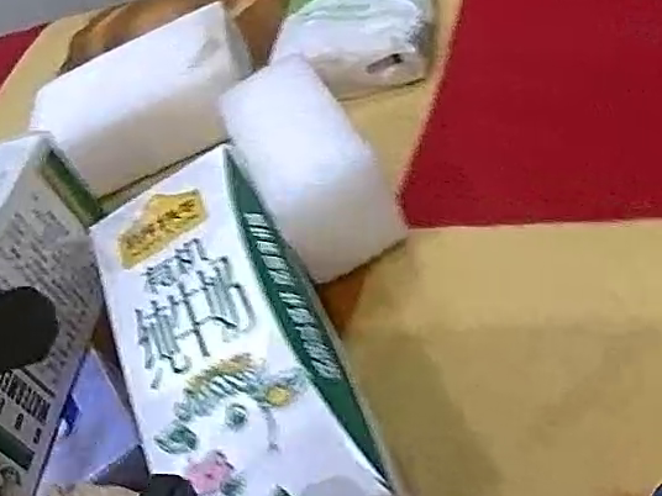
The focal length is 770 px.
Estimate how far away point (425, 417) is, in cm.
18.5
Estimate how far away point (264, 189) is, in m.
0.19
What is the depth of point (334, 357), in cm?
16.5
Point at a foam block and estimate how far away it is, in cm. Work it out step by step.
Pixel: (319, 178)
Edge pixels: (260, 197), (361, 137)
Span in the image = sqrt((361 - 260)^2 + (197 - 137)^2) = 117 px
Physical span ≈ 3.0 cm
Distance = focal length * physical span / span in the image = 770 * 3.0 / 117 = 19.7 cm
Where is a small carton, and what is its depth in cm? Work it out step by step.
Pixel: (243, 400)
Edge pixels: (141, 435), (336, 342)
Span in the image = sqrt((336 - 141)^2 + (435 - 342)^2) = 216 px
Physical span ≈ 4.8 cm
Distance = focal length * physical span / span in the image = 770 * 4.8 / 216 = 17.1 cm
